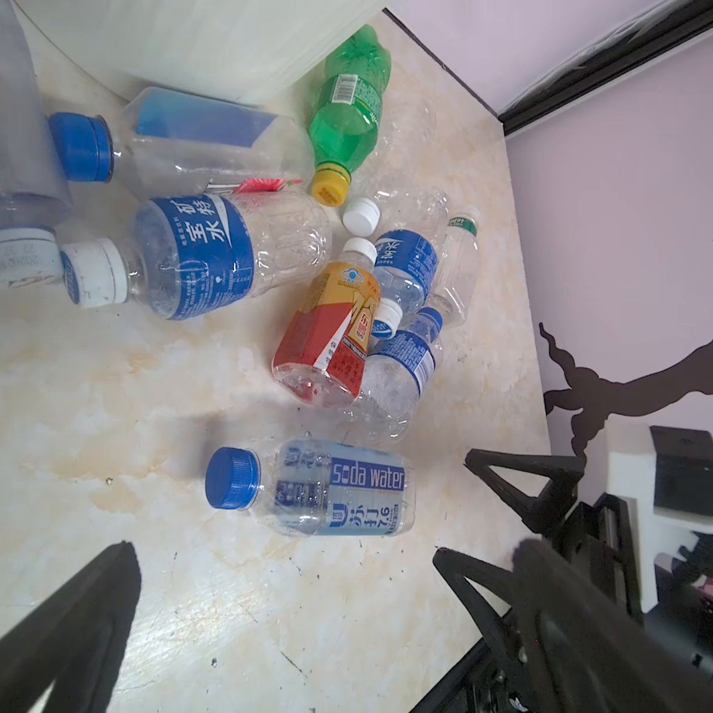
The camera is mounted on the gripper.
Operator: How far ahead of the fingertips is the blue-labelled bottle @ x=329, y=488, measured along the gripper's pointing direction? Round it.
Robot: Around 12 cm
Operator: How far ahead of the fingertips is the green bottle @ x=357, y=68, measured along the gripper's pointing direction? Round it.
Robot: Around 34 cm
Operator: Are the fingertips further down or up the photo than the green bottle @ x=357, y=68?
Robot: Down
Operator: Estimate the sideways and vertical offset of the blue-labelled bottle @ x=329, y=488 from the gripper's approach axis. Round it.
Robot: Right 1 cm and down 10 cm
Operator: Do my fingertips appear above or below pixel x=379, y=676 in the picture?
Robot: Above
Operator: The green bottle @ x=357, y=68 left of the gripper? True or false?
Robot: False
